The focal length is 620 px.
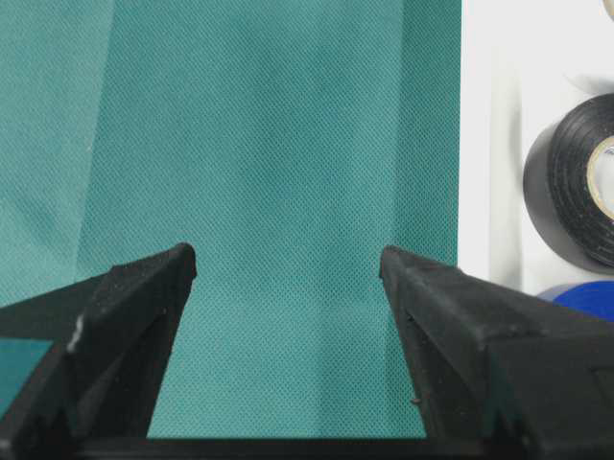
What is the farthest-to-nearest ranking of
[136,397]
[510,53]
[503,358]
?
[510,53], [136,397], [503,358]

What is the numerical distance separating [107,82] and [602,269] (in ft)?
0.68

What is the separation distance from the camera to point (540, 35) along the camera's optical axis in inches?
10.54

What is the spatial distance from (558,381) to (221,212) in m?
0.18

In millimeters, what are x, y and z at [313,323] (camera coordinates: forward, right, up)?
(240, 4, -33)

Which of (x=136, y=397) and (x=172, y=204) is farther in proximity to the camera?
(x=172, y=204)

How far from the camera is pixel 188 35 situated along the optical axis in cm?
25.3

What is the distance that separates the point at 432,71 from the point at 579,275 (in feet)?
0.34

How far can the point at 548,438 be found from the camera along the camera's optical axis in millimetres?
78

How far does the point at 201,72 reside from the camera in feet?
0.82

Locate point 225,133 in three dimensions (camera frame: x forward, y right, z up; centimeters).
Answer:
(24.8, -3.1, 4.2)

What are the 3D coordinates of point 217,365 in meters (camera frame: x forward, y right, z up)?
(0.234, -0.032, -0.048)

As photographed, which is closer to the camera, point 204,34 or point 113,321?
point 113,321

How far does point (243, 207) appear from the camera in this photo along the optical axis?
244 millimetres

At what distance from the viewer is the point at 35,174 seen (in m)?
0.24

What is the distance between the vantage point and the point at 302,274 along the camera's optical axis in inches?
9.55

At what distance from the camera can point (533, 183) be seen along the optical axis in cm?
24.7

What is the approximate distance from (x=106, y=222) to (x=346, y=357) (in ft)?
0.35

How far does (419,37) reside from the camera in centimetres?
26.3

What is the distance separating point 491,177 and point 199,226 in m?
0.12

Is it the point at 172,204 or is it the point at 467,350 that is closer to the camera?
the point at 467,350

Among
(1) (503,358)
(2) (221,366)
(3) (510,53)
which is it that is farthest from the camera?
(3) (510,53)

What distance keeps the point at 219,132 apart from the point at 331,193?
0.166ft
